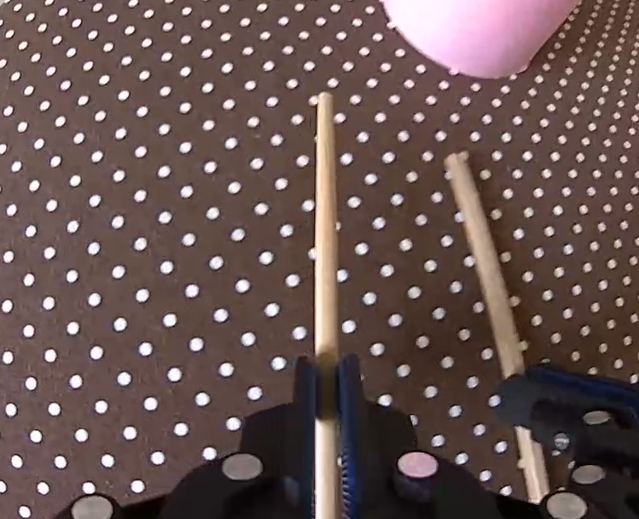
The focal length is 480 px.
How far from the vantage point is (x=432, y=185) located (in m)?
0.17

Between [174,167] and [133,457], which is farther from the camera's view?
[174,167]

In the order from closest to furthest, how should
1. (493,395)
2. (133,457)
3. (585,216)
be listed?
(133,457) → (493,395) → (585,216)

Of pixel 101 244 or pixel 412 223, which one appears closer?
pixel 101 244

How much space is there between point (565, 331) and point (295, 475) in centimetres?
12.6

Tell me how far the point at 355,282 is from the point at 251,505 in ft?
0.29

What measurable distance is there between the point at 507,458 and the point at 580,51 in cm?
20.2

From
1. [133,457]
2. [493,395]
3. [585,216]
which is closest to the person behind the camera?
[133,457]

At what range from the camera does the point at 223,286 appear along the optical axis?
0.474 ft

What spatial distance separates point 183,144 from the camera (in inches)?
6.13

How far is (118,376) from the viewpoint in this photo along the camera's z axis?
132mm

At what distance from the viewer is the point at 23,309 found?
13.0 cm

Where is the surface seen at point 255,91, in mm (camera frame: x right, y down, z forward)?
(-23, -60, 165)

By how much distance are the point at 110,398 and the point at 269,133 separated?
0.10 m

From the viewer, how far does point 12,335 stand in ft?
0.42

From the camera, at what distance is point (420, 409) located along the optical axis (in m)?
0.14

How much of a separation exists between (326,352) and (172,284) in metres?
0.05

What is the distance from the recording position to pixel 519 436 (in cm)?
14.8

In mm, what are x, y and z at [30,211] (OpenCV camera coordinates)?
(-96, -16, 139)

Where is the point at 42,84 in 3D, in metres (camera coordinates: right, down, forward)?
(-0.105, -0.065, 0.151)

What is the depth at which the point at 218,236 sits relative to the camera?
0.15 metres

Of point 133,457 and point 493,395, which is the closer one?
point 133,457

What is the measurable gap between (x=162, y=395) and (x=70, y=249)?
0.05 meters
